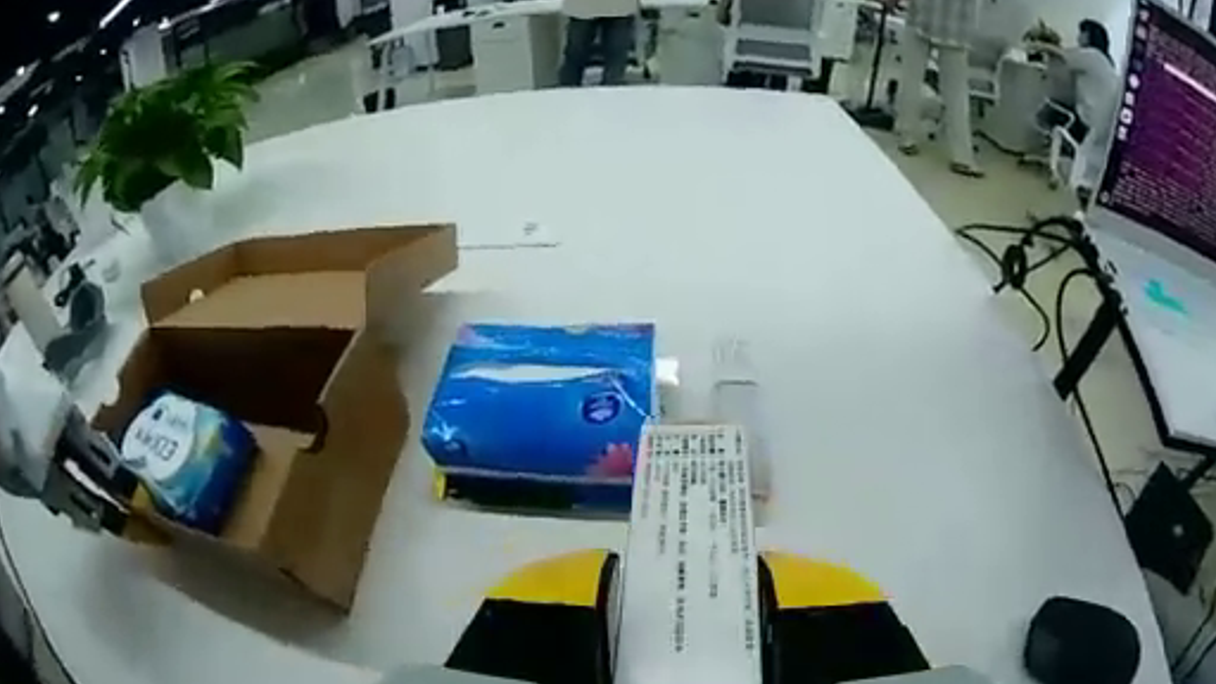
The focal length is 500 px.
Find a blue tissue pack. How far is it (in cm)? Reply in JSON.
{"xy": [533, 404], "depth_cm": 26.5}
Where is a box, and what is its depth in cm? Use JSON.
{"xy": [264, 331], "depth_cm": 26.5}
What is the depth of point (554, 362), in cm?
28.6
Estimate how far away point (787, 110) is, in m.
0.842
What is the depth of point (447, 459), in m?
0.259
